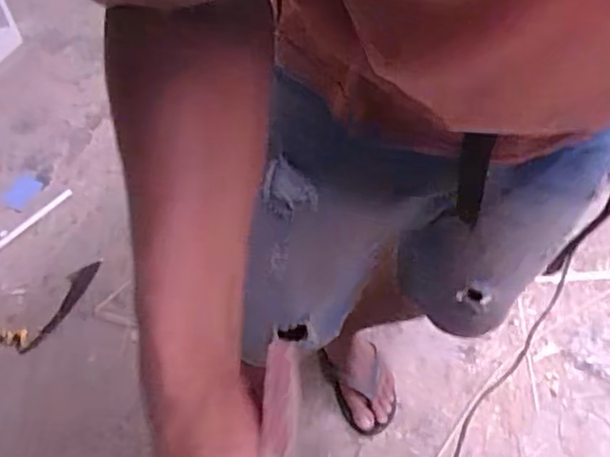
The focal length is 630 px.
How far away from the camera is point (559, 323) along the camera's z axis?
1.272 metres

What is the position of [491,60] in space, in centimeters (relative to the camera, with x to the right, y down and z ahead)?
(9.3, -8.4, 31.4)

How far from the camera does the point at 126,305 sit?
52.02 inches

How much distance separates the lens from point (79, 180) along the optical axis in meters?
1.501

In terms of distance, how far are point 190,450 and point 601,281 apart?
4.110 ft

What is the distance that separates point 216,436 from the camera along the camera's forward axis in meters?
0.261

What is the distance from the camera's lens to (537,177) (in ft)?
1.832

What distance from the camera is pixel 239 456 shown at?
0.257m

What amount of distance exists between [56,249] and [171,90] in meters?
1.131

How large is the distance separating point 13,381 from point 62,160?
55.4cm

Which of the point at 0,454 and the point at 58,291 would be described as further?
the point at 58,291

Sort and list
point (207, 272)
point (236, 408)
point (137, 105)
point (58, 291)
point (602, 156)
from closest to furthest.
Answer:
point (236, 408) → point (207, 272) → point (137, 105) → point (602, 156) → point (58, 291)

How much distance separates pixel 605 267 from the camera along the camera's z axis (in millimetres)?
1343

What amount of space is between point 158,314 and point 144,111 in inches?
4.58

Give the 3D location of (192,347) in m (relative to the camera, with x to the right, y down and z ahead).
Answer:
(-0.052, 0.055, 0.293)

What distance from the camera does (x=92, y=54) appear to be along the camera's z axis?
69.69 inches

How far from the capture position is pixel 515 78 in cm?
32.8

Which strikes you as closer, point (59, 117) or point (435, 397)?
point (435, 397)

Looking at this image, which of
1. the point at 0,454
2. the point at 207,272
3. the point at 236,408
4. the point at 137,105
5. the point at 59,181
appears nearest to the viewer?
the point at 236,408

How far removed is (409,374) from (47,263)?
793 mm

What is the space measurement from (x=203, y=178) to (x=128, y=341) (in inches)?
40.03

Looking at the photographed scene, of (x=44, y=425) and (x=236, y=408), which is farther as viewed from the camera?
(x=44, y=425)

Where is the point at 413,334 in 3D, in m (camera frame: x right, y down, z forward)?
(0.215, 0.210, 1.248)
